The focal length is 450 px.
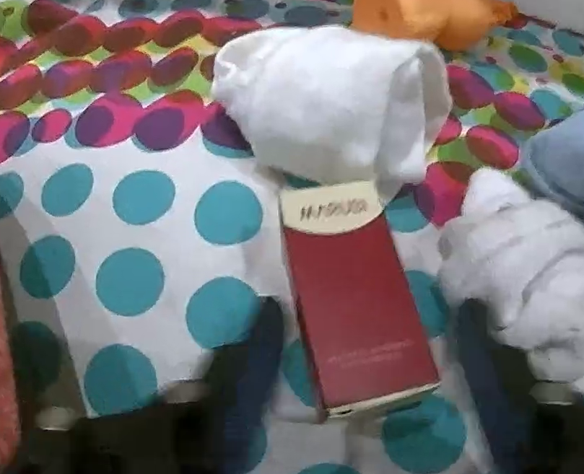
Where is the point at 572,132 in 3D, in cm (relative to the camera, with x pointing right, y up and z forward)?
(9.4, 3.4, 12.5)

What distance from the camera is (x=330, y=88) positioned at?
120 mm

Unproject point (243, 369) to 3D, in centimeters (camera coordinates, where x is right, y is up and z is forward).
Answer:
(-1.1, -2.9, 9.5)

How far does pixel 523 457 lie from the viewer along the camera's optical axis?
66 millimetres

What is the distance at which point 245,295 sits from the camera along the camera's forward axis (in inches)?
5.44

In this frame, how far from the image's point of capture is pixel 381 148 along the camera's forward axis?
124 mm

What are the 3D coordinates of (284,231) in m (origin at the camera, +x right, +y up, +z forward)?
(-0.002, 0.001, 0.120)

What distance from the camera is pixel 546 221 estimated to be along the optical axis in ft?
0.371

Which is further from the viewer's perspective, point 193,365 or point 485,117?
point 485,117

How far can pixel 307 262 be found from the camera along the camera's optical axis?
0.371ft

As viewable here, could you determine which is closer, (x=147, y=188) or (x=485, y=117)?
(x=147, y=188)

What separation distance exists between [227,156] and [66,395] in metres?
0.103

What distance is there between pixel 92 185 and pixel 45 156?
0.108 ft

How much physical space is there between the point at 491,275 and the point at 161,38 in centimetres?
19.2

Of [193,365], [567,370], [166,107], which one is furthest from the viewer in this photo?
[166,107]

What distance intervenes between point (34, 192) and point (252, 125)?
0.096 m

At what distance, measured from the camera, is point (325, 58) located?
123 millimetres

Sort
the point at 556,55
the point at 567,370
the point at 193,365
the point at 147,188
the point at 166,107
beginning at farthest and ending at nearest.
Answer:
the point at 556,55 → the point at 166,107 → the point at 147,188 → the point at 193,365 → the point at 567,370

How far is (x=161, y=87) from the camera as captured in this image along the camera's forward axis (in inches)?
7.35

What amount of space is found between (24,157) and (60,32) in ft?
0.300

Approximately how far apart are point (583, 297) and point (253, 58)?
12.8cm

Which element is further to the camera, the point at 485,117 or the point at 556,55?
the point at 556,55

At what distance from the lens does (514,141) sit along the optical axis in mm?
172
